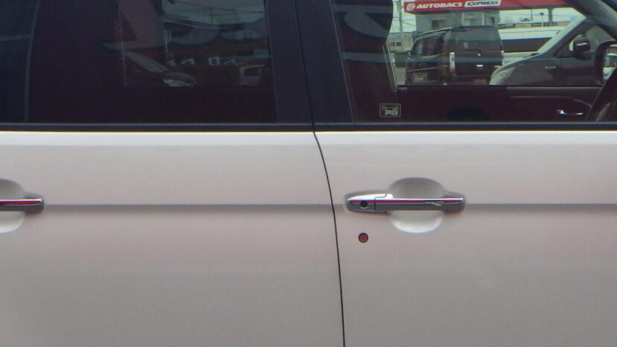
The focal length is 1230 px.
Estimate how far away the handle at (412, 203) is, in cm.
270.1
